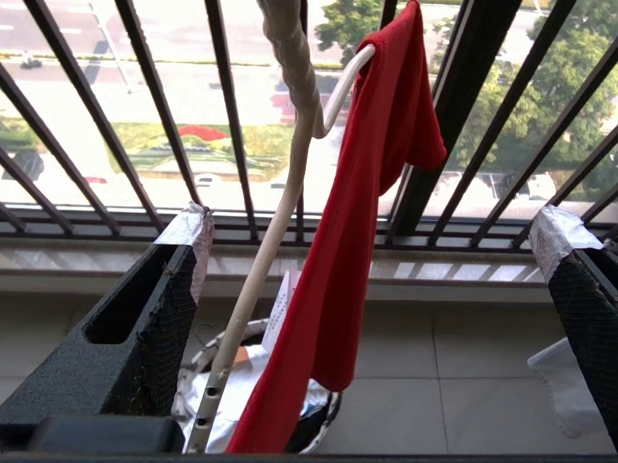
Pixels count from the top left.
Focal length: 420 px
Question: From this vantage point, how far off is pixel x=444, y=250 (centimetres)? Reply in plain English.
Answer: It's 113.2 cm away.

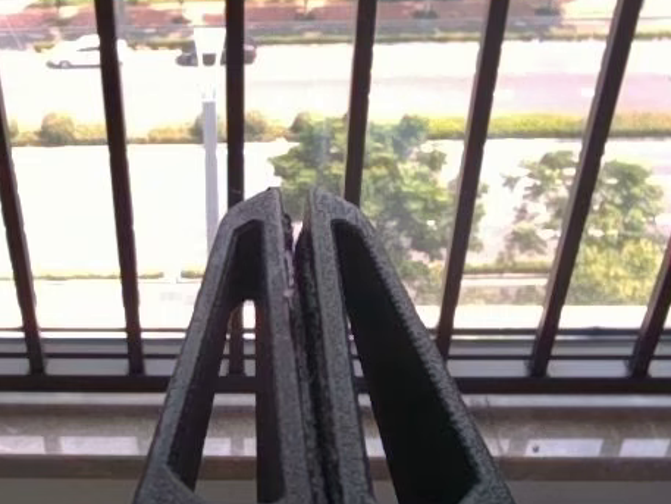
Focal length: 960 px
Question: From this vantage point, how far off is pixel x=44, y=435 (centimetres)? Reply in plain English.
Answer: It's 120.7 cm away.

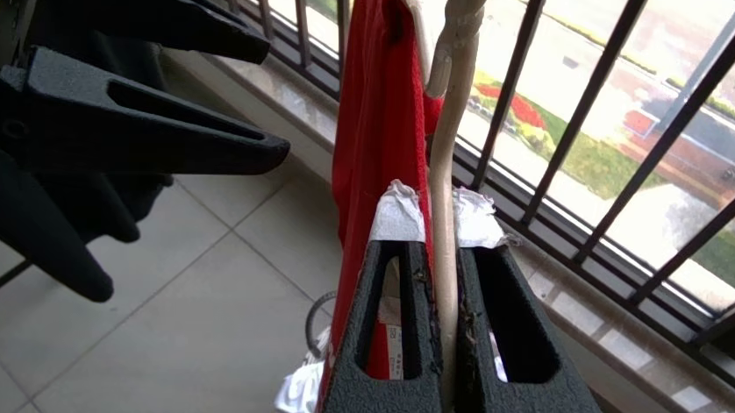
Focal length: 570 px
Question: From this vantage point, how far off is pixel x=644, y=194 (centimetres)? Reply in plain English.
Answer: It's 91.1 cm away.

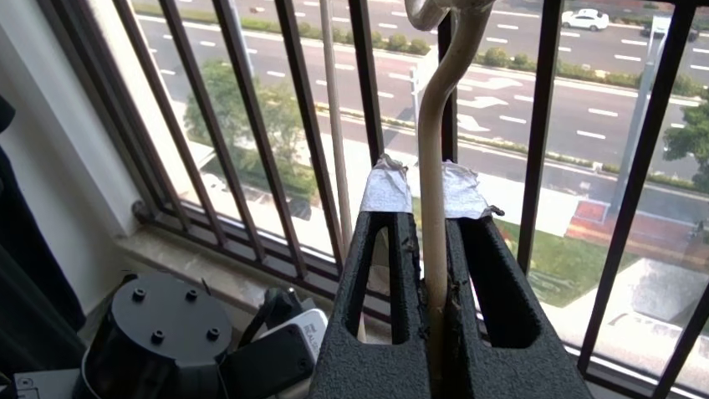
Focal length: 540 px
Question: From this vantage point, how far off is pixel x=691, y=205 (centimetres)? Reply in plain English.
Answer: It's 67.9 cm away.

